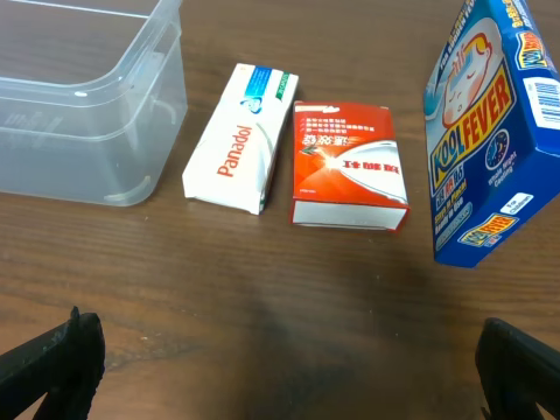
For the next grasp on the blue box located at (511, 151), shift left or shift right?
Right
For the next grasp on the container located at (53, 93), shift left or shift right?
Left
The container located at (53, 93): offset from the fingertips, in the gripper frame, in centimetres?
Left by 10.7 cm; up by 4.8 cm; forward by 10.2 cm
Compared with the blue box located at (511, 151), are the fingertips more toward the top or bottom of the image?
Bottom
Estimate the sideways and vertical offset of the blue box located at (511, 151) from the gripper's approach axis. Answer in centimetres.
Right by 10.3 cm; up by 2.3 cm
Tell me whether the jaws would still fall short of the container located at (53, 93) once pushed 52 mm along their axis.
Yes
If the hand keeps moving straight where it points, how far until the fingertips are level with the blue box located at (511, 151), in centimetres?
10.0 cm
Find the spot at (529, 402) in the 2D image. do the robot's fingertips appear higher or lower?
Higher
